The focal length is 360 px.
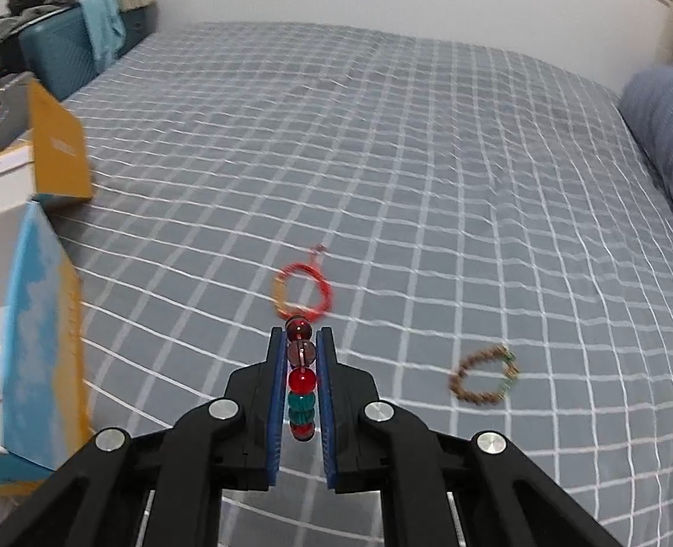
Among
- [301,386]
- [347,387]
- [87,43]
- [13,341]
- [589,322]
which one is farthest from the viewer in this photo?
[87,43]

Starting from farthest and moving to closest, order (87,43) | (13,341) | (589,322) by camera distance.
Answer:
(87,43) → (589,322) → (13,341)

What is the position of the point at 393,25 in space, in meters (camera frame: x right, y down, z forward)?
(0.178, -0.696, 0.851)

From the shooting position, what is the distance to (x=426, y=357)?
0.31m

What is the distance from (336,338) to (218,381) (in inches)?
4.25

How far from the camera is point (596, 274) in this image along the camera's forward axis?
1.269 ft

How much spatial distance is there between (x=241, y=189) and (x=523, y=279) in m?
0.37

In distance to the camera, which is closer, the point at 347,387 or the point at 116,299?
the point at 347,387

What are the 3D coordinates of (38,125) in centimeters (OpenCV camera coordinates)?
(-28.9, -14.1, 24.4)

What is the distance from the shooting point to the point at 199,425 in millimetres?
67

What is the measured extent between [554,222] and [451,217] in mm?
172

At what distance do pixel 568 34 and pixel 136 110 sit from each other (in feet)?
3.78

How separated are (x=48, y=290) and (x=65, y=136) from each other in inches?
8.76

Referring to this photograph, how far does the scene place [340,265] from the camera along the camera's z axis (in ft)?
1.24

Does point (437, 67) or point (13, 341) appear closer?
point (13, 341)

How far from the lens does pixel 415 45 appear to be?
81.1 centimetres

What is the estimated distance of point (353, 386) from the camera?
0.09m

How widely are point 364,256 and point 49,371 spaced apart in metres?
0.32

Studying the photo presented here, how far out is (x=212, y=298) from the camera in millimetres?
334

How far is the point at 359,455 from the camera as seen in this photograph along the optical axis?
0.223 ft

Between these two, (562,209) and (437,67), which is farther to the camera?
(437,67)

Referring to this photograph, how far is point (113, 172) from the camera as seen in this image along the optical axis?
1.584 ft

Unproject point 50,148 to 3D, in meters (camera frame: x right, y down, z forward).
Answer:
(-0.299, -0.128, 0.278)
